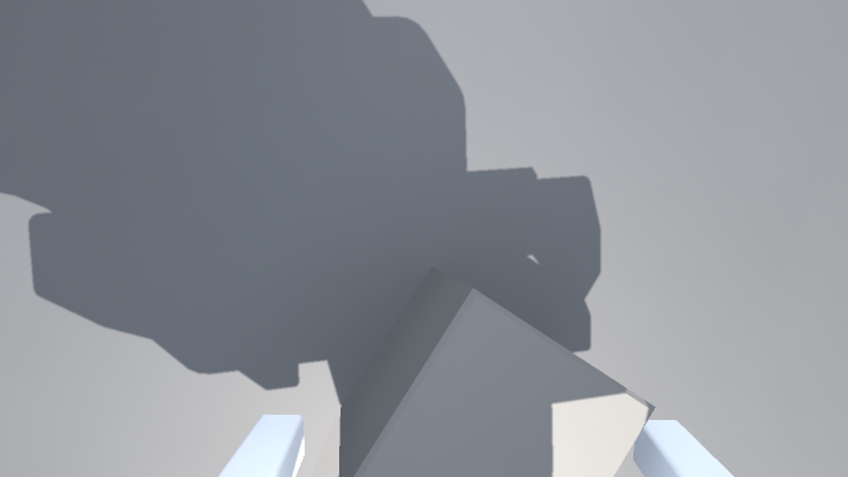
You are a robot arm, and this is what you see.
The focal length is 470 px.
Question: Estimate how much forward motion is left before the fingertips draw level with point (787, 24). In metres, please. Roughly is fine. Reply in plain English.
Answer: The axial distance from the jaws to point (787, 24) is 0.06 m.

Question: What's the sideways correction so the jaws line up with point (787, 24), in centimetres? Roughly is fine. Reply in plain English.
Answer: The lateral shift required before the jaws line up with point (787, 24) is 10 cm right.

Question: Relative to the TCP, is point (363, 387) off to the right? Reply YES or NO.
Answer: NO.

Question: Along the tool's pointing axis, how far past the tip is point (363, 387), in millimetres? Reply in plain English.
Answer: The approach-axis offset between the TCP and point (363, 387) is 12 mm.

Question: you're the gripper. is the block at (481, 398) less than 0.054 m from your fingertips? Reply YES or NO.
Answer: YES.

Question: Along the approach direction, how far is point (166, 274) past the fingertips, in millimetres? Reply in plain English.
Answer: In the pointing direction, the distance still to close between the jaws and point (166, 274) is 19 mm.

